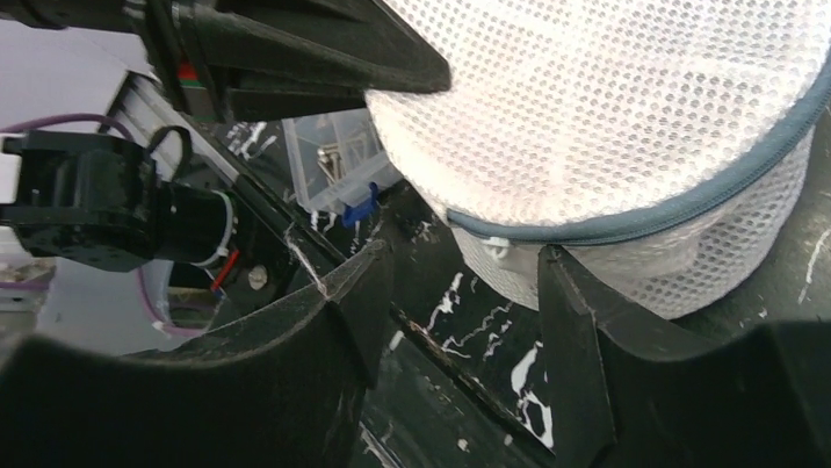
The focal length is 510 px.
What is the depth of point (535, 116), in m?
0.17
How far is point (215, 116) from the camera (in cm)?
18.3
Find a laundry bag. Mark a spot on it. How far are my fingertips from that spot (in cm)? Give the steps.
Where the fingertips would meet: at (461, 254), depth ≈ 14.9 cm
Laundry bag: at (642, 33), depth ≈ 16.7 cm
Forward = object depth − fingertip depth = 16.7 − 14.9 = 1.8 cm
Right of the fingertips ≈ 5.9 cm
Down from the fingertips ≈ -7.1 cm
Straight-line distance = √(forward² + right² + down²) = √(1.8² + 5.9² + (-7.1)²) = 9.4 cm
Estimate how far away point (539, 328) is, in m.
0.28
